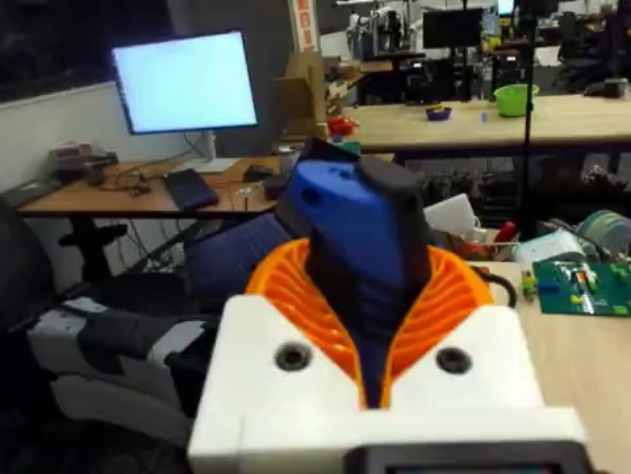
[request] Which of these two is further from the camera: the spot at column 467, row 125, the spot at column 103, row 21? Reply in plain English.
[reply] The spot at column 103, row 21 is more distant.
[request] Find the distance between the spot at column 132, row 49 and the camera. Reply in plain English.
[reply] Somewhere near 1.9 m.
[request] How far does the camera sit from the spot at column 589, row 378? Reply in plain English.
[reply] Somewhere near 0.6 m.
[request] How far is the spot at column 296, row 129 from where the picture was taken? Reply in plain English.
[reply] The depth is 2.3 m.
[request] Which of these two is further from the camera: the spot at column 183, row 231, the spot at column 271, row 113? Reply in plain English.
[reply] The spot at column 183, row 231 lies farther out.
[request] Please estimate how far the spot at column 183, row 231 lies from the spot at column 467, row 125. Reply in plain English.
[reply] 1.8 m or so.
[request] Checking: how far is the spot at column 132, row 49 from the spot at column 296, row 129? Reply in plain English.
[reply] It's about 0.7 m.
